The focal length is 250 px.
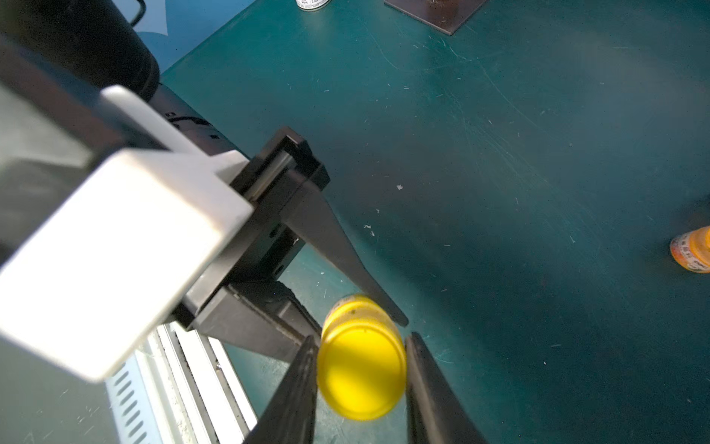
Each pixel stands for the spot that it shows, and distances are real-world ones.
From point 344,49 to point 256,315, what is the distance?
16.57 inches

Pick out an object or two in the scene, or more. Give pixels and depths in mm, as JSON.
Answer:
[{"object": "yellow lid", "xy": [362, 376], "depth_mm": 88}]

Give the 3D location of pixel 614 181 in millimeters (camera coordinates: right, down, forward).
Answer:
(279, -41, 268)

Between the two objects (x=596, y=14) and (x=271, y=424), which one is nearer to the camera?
(x=271, y=424)

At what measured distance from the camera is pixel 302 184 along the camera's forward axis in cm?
12.0

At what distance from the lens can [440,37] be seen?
0.375m

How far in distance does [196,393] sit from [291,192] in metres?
0.283

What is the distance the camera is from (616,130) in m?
0.284

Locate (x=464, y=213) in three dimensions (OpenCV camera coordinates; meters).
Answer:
(0.124, -0.010, 0.286)

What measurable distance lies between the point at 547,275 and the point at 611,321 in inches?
2.29

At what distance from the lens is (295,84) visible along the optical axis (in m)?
0.399

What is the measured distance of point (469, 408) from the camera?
231 mm

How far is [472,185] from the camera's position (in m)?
0.294

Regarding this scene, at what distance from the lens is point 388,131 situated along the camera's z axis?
1.108 ft

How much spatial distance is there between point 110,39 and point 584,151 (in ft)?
1.340

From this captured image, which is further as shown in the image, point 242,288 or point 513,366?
point 513,366

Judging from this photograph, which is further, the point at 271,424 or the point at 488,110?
the point at 488,110

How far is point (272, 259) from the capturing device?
0.462ft
